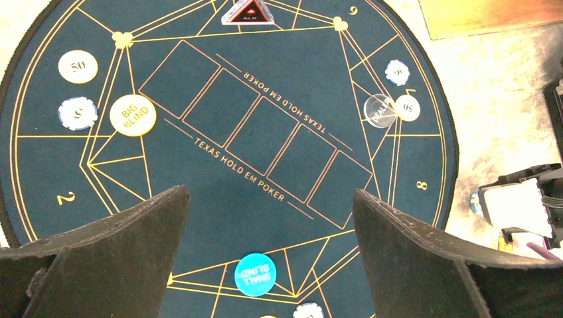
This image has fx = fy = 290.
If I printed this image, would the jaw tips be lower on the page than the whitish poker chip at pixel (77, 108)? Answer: Yes.
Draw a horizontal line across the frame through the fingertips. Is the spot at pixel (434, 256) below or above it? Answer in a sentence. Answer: In the frame, the spot at pixel (434, 256) is below the fingertips.
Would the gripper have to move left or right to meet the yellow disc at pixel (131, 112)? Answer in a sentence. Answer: Pretty sure it's left.
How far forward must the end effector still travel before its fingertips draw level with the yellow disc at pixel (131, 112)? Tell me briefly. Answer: Something like 17.5 cm.
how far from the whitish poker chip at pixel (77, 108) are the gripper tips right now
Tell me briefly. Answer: About 30.0 cm from the whitish poker chip at pixel (77, 108).
